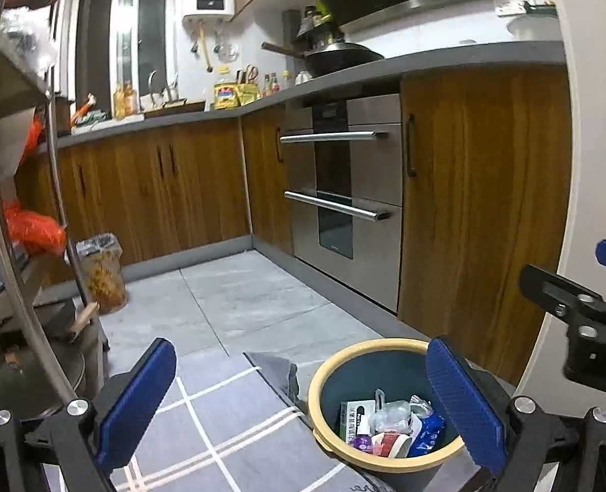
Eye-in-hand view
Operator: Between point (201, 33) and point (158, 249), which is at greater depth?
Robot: Point (201, 33).
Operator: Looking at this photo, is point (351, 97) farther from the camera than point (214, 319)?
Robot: No.
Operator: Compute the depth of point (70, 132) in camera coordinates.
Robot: 1.25 m.
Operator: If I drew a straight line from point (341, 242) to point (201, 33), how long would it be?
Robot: 1.83 m.
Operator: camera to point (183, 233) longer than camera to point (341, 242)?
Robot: Yes.
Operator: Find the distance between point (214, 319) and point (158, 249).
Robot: 0.61 m.
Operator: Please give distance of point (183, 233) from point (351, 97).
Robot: 1.10 m.
